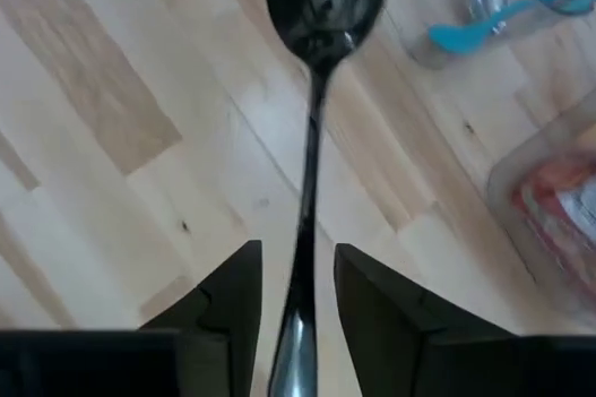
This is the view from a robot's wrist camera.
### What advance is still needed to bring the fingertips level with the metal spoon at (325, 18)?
29mm.

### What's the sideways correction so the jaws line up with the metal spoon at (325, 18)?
Right 7mm.

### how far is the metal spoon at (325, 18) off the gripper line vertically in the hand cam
Up 67mm.

